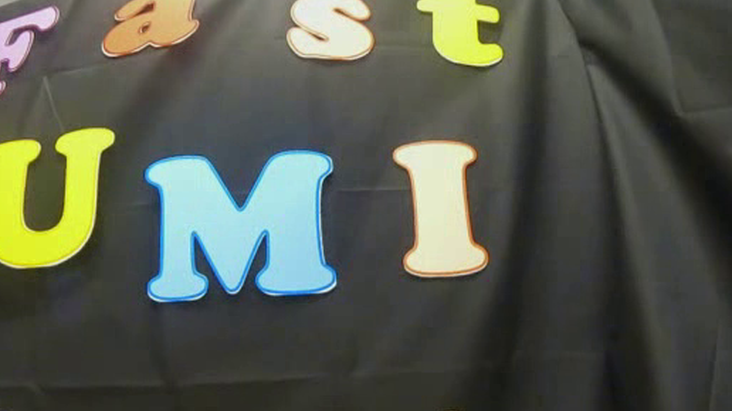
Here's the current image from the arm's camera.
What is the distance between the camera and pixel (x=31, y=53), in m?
0.871 m
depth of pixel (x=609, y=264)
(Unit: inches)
32.1 in
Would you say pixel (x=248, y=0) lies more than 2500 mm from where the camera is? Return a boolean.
false
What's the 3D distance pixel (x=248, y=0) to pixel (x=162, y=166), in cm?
52.8 cm
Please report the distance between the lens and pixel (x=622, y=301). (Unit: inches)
29.8 in
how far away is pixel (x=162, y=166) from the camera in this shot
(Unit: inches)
33.9 in
